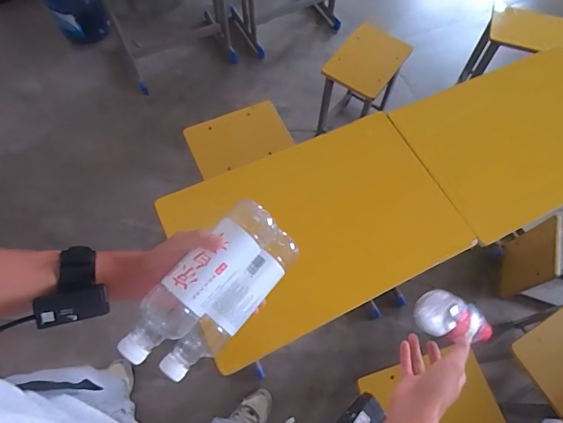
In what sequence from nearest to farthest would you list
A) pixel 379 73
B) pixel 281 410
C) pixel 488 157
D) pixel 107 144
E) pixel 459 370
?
1. pixel 459 370
2. pixel 488 157
3. pixel 281 410
4. pixel 379 73
5. pixel 107 144

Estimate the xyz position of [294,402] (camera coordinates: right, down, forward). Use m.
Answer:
(0.047, 0.657, 1.367)

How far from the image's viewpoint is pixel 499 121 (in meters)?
0.869

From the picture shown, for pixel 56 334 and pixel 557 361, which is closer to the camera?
pixel 557 361

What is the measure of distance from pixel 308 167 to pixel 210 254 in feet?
1.727

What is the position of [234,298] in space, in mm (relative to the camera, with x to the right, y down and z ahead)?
(-56, 107, 490)

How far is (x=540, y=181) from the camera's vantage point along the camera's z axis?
34.25 inches

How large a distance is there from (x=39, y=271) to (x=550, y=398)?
1223 mm

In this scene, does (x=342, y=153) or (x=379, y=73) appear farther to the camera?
(x=379, y=73)

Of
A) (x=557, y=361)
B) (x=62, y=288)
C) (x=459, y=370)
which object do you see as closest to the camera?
(x=62, y=288)

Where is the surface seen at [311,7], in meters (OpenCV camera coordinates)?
(0.163, -1.078, 2.073)

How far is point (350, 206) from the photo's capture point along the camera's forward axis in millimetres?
938

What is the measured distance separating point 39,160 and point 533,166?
1.874 meters

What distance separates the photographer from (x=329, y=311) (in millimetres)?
925

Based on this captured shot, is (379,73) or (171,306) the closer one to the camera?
(171,306)

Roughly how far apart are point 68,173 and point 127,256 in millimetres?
1482

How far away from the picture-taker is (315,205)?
94.7 cm

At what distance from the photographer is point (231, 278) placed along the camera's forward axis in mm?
467

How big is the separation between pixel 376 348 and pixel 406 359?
961 millimetres

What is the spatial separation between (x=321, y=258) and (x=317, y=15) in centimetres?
168.5

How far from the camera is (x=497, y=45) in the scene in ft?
5.455

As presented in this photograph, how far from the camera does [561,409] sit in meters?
1.004

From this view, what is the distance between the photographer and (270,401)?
4.426 ft
